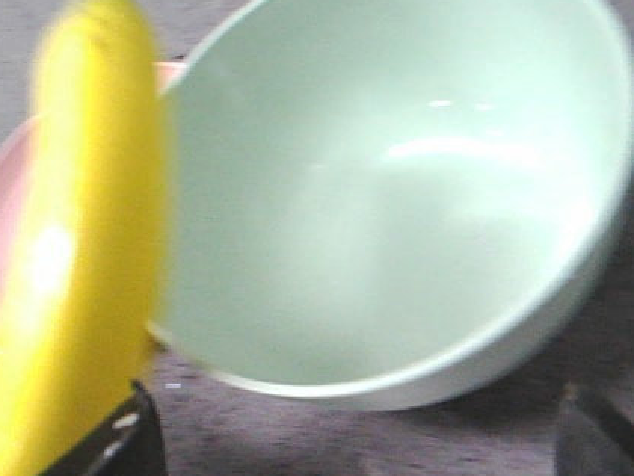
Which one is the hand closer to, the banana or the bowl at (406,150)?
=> The banana
